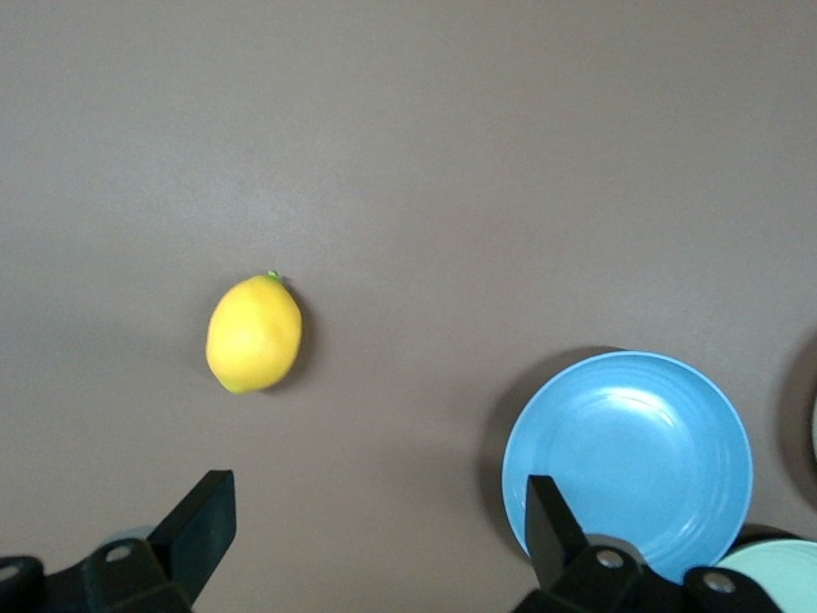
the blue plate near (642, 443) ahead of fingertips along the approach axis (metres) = 0.234
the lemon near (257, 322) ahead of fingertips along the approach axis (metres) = 0.197
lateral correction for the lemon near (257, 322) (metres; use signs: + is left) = 0.102
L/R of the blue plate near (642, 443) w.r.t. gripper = right
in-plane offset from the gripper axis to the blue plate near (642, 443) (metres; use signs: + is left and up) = [-0.198, -0.066]
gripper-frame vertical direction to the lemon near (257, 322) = up
